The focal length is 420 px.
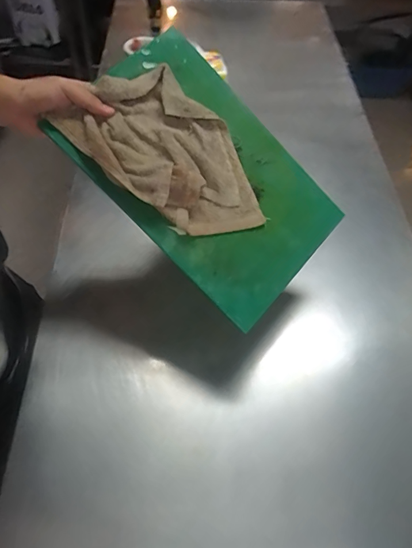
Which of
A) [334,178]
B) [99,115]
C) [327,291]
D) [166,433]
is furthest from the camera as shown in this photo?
[334,178]

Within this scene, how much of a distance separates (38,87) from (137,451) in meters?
0.509

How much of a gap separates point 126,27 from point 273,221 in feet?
3.474

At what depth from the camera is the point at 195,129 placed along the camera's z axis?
0.583 meters

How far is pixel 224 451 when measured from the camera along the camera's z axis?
616mm

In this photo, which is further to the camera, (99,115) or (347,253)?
(347,253)

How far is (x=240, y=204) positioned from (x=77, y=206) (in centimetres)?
40.7

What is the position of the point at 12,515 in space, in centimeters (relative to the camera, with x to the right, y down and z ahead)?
(-25.6, 32.0, 55.4)

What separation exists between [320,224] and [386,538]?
43.0 centimetres

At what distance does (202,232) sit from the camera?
56.9cm

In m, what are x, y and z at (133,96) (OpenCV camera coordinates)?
(-0.097, -0.238, 0.559)

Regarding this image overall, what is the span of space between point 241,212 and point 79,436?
40.2 centimetres

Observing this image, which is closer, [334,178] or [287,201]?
[287,201]

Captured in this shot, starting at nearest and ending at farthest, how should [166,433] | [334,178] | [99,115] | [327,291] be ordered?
[99,115] → [166,433] → [327,291] → [334,178]

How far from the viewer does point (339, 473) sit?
0.589m

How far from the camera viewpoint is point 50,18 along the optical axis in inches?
81.38

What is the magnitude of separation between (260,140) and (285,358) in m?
0.344

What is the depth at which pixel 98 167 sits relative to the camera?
1.747 ft

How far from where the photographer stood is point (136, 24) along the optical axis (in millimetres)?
1292

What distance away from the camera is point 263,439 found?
0.624 meters

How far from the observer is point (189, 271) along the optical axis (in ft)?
1.836

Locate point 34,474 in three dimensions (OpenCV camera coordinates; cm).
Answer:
(-23.9, 28.0, 58.6)
